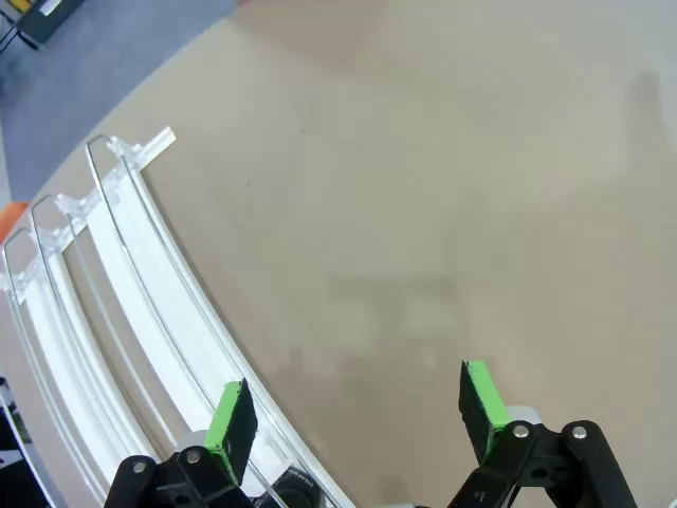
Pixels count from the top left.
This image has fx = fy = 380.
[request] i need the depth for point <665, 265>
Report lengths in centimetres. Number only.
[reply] 21.7
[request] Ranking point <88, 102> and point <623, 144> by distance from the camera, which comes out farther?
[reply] point <88, 102>
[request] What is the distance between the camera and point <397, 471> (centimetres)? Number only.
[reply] 23.0
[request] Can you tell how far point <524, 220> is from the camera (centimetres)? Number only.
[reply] 23.7
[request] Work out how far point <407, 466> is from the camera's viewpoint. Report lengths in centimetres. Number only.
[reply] 23.0
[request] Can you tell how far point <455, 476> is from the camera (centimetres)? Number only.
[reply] 22.4
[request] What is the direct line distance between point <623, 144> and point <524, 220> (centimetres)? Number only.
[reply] 11.7
